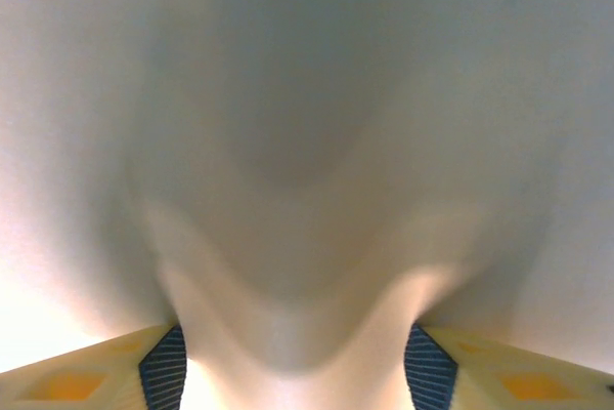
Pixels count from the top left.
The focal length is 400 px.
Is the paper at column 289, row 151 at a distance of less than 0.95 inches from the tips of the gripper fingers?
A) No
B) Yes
A)

